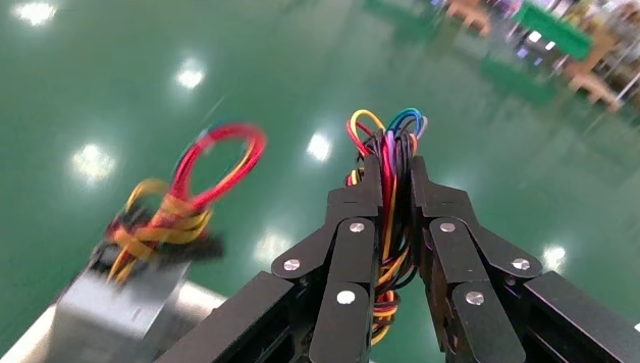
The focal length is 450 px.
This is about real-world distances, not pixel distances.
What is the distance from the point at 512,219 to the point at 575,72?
344.9 centimetres

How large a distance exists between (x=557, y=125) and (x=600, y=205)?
1004 mm

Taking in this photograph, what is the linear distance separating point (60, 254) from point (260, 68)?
4.862 feet

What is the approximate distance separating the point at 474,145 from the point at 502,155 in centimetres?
25.4

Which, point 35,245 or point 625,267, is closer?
point 35,245

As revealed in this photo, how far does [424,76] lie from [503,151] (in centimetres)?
84.2

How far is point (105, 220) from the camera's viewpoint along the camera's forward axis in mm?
1560

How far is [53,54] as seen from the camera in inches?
78.81

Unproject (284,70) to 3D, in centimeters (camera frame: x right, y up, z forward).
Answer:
(-20.2, 65.7, 264.4)

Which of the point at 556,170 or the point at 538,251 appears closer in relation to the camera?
the point at 538,251

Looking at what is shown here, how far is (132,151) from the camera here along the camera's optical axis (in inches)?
71.18

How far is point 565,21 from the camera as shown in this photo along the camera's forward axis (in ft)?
15.846

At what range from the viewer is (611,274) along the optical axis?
2.543 meters

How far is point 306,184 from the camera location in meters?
2.058

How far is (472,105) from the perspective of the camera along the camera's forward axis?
3.409 meters

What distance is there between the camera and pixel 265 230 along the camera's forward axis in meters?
1.795

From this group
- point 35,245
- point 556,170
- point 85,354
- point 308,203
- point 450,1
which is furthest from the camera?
point 450,1

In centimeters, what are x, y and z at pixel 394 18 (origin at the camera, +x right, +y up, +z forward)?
(68.9, 149.3, 397.1)

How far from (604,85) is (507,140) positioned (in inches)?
115.14

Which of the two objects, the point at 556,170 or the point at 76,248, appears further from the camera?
the point at 556,170

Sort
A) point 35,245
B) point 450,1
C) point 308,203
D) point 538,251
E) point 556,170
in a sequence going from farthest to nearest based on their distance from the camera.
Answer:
1. point 450,1
2. point 556,170
3. point 538,251
4. point 308,203
5. point 35,245

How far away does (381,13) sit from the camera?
3.953 m

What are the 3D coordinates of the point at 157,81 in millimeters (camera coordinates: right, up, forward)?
(-754, 472, 2144)
